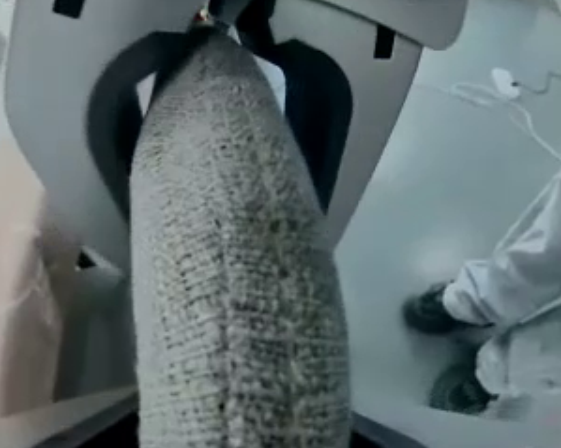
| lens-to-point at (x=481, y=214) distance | 0.945 meters |
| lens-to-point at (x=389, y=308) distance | 0.815 meters |
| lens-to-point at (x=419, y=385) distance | 0.678 meters |
